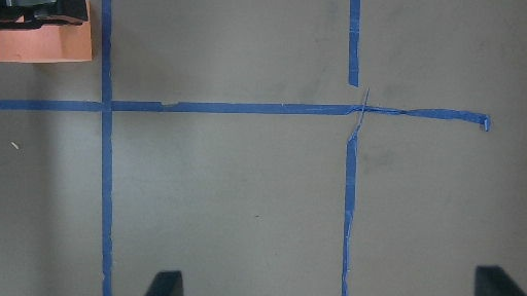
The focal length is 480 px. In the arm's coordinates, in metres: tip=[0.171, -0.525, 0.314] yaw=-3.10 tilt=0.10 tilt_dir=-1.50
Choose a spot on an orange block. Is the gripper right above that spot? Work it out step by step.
Orange block: pixel (67, 42)
Going straight down, the gripper lands at: (306, 165)
Error right in the picture: about -0.210 m
Error up in the picture: about 0.120 m
Picture right, in the arm's axes = (cos(yaw), sin(yaw)) = (cos(-3.10), sin(-3.10)) = (-0.999, -0.042)
Picture up, in the arm's axes = (-sin(yaw), cos(yaw)) = (0.042, -0.999)
Move = error right * picture right + error up * picture up = -0.210 * (-0.999, -0.042) + 0.120 * (0.042, -0.999) = (0.215, -0.111) m
New position = tip + move = (0.171, -0.525) + (0.215, -0.111) = (0.386, -0.636) m
Distance to move = sqrt(0.215^2 + (-0.111)^2) = 0.242 m
Lined up (within 0.02 m)? 0.242 >= 0.02, so no
